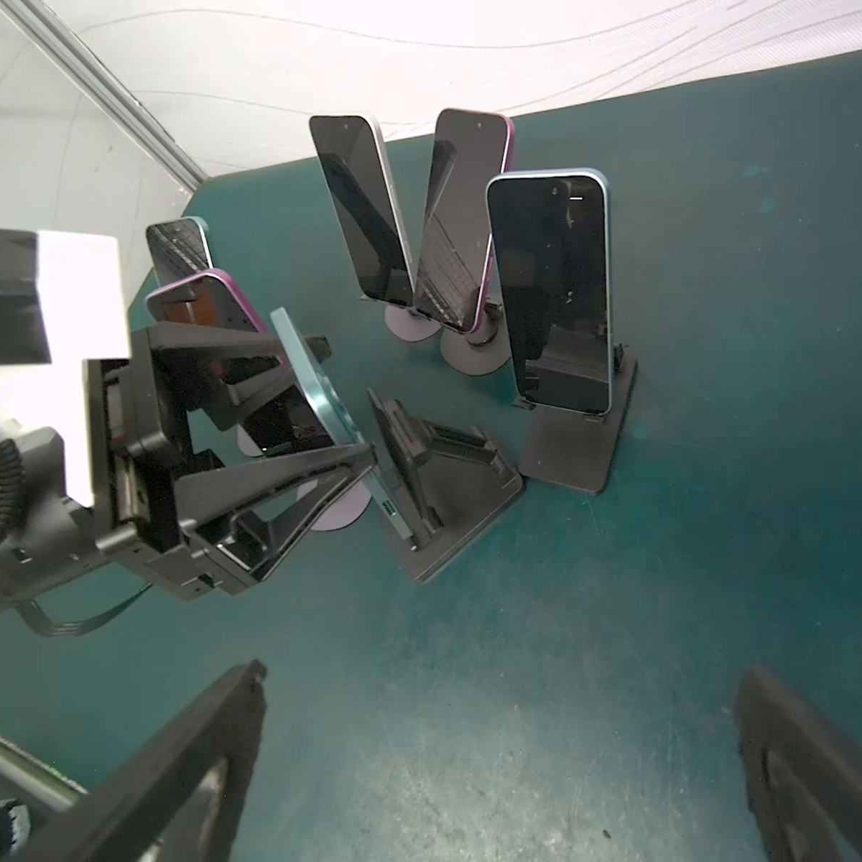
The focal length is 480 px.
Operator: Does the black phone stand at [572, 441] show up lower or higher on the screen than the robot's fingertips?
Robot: higher
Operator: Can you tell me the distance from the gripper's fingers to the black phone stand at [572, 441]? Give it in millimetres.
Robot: 287
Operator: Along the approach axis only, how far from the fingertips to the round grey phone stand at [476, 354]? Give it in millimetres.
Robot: 364
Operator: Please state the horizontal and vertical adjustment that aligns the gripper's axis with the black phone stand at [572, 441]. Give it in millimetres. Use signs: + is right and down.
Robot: 61, 97
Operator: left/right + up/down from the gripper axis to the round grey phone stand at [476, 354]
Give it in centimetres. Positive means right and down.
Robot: -1.5, 6.7
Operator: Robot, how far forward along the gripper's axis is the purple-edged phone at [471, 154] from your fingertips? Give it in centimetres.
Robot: 33.2
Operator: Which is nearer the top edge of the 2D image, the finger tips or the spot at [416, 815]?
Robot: the finger tips
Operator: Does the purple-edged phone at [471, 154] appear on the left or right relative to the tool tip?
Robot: left
